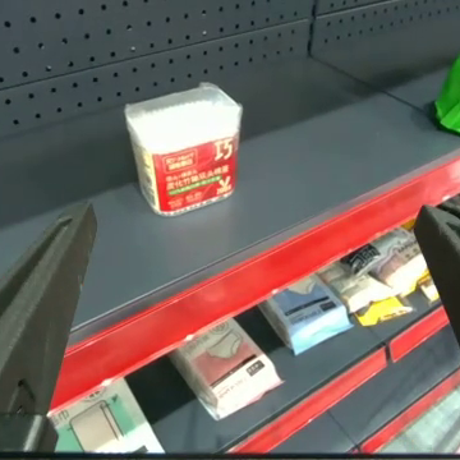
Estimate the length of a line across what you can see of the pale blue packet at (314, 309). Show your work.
Physical span ≈ 12.7 cm
Endpoints: (276, 331), (336, 298)
Span in the image = √((336 - 276)² + (331 - 298)²) = 68 px
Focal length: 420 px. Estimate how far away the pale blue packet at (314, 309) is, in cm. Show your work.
Depth = focal length · physical span / span in the image = 420 · 12.7 / 68 = 78.4 cm
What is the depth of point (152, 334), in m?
0.327
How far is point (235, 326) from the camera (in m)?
0.745
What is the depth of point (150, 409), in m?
0.680
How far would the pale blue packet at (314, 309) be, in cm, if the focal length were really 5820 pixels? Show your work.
Depth = focal length · physical span / span in the image = 5820 · 12.7 / 68 = 1087.0 cm
